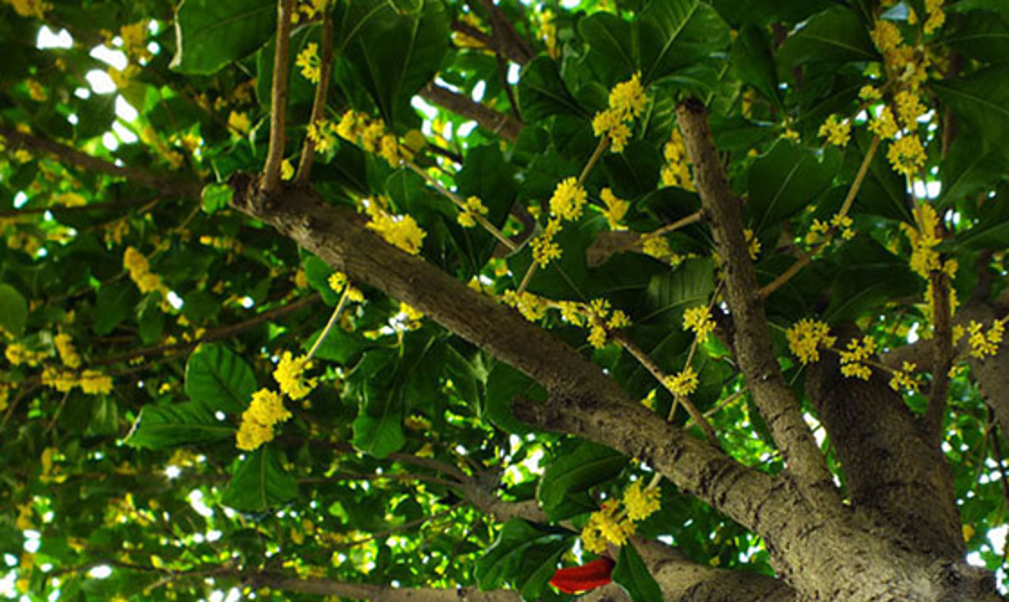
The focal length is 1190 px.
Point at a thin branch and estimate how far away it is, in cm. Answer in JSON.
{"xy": [752, 312], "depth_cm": 92.5}
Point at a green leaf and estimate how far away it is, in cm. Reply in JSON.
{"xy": [177, 426], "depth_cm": 110.8}
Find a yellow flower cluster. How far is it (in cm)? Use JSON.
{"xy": [379, 137], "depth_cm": 107.1}
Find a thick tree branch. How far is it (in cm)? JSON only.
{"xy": [512, 346], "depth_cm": 93.4}
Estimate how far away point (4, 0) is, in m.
1.34
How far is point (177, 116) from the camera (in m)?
1.48
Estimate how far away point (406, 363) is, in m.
1.12
